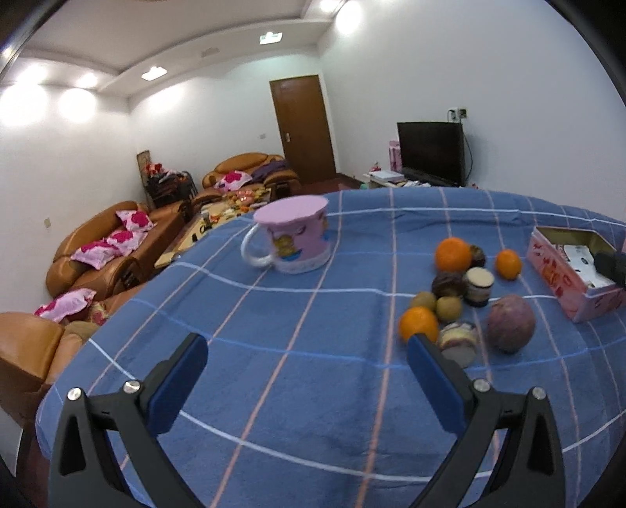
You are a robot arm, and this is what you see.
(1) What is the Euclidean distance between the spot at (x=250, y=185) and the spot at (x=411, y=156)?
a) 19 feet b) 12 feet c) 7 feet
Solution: c
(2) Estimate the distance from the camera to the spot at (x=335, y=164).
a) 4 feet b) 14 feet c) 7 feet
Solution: b
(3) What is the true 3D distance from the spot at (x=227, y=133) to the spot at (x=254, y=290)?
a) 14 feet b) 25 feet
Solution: a
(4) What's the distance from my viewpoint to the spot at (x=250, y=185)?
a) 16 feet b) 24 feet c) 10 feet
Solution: c
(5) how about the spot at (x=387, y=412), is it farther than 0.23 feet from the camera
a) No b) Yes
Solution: b
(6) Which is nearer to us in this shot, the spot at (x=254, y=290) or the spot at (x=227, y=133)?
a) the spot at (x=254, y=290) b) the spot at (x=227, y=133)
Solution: a
